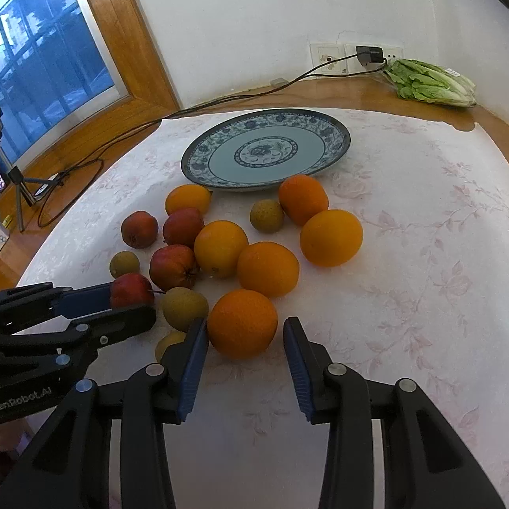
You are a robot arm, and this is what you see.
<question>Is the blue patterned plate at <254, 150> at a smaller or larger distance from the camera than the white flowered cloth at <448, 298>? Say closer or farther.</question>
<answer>farther</answer>
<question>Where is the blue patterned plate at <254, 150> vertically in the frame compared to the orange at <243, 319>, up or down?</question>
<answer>up</answer>
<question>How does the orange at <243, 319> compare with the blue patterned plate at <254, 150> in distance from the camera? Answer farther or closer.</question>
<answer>closer</answer>
